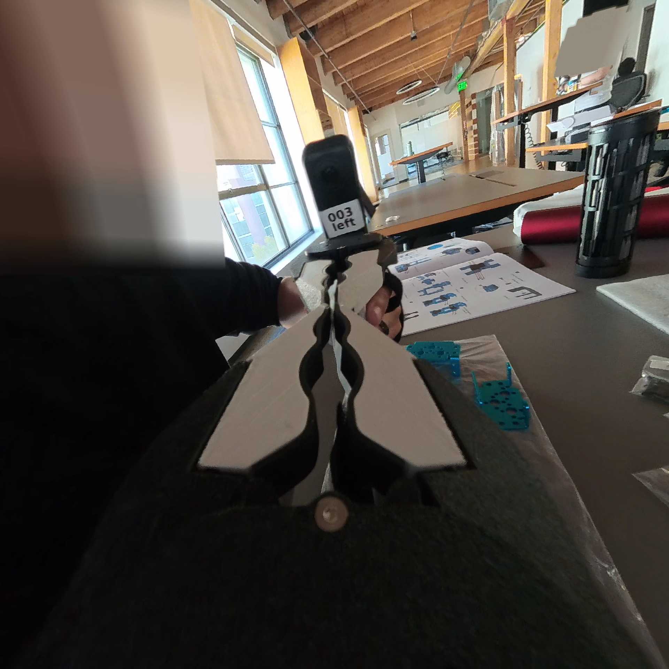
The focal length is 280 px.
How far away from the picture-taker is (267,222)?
3.66 m

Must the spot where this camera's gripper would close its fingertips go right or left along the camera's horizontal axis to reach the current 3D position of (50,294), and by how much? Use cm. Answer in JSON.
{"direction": "left", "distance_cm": 24.6}

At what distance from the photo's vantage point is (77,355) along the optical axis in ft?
0.82

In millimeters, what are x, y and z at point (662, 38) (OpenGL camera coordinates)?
(4960, 4486, -4249)

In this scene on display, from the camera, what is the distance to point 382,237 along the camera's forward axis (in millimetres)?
246

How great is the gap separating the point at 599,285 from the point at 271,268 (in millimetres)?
3273

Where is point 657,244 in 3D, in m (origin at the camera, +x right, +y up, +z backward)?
(0.467, 0.130, -0.406)

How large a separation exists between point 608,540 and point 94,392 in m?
0.39

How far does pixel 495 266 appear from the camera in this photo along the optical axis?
1.621 ft

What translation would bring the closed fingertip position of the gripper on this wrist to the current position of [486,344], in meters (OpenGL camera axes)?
(0.179, -0.027, -0.177)

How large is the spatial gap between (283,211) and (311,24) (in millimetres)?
2652

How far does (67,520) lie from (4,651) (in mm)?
75

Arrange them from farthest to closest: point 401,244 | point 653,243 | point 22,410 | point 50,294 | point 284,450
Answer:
point 401,244 → point 653,243 → point 50,294 → point 22,410 → point 284,450

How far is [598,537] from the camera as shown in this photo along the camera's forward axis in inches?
6.15

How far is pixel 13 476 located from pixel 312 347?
0.849 feet

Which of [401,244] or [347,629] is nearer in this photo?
[347,629]

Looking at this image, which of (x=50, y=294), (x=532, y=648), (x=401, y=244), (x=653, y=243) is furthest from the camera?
(x=401, y=244)

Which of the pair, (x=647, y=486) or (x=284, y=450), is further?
(x=647, y=486)

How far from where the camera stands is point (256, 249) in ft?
10.99

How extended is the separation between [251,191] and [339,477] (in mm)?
3625

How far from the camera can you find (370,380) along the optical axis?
0.285 feet

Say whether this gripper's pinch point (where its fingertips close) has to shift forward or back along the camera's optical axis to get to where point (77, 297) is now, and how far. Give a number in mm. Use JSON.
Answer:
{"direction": "forward", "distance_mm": 109}

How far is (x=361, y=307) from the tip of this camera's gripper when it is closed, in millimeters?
21

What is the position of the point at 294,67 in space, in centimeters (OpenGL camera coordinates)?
(-57.8, 383.2, -403.3)

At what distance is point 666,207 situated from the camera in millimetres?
396

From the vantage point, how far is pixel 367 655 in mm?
37

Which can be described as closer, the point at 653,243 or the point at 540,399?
the point at 540,399
